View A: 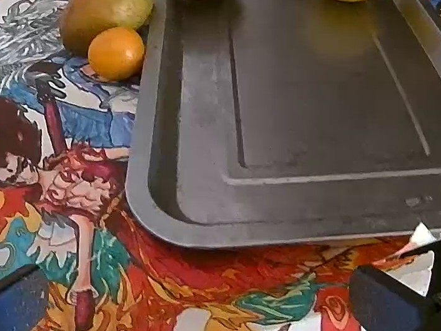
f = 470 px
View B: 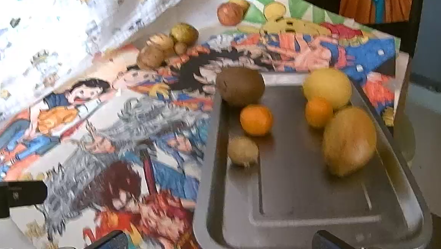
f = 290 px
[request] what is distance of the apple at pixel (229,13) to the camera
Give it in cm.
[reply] 60.6 centimeters
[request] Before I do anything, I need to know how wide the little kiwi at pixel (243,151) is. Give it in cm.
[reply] 3.0 centimeters
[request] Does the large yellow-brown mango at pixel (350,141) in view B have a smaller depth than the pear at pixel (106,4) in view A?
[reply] Yes
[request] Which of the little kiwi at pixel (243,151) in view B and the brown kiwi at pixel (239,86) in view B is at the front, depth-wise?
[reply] The little kiwi
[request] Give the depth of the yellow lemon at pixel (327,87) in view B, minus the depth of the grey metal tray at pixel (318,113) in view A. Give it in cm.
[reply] 5.9 centimeters
